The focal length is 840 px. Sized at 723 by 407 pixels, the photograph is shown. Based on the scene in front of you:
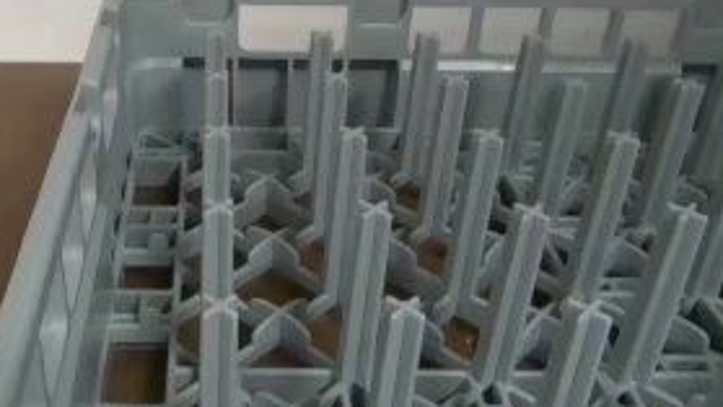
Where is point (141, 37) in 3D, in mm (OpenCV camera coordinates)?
(-123, -93, 454)

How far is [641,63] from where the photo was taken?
1.544 ft

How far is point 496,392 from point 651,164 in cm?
17.8

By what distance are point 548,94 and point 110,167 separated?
25.8 cm

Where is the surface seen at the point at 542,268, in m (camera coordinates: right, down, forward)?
(0.082, 0.030, 0.421)

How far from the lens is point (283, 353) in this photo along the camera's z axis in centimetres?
34.6

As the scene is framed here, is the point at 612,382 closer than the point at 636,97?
Yes

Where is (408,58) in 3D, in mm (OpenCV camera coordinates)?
(25, -83, 492)

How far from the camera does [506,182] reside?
1.566ft

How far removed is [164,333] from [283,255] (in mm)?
70

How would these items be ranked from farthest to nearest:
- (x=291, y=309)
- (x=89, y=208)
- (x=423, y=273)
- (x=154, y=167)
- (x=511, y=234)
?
(x=154, y=167) > (x=423, y=273) > (x=291, y=309) > (x=511, y=234) > (x=89, y=208)

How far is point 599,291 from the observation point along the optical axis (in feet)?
1.35

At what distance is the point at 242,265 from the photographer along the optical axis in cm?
38.8

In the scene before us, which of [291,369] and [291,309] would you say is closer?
[291,369]

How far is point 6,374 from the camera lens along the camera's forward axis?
7.01 inches

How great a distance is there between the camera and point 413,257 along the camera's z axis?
405mm

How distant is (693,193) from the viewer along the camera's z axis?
47.9 centimetres

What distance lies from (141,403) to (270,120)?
21.7cm

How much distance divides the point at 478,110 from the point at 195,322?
230 millimetres

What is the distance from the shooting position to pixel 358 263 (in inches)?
11.99

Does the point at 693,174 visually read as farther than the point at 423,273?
Yes

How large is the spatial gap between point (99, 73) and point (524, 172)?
0.25 m

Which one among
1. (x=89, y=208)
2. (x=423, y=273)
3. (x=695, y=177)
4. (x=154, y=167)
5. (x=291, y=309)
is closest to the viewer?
(x=89, y=208)
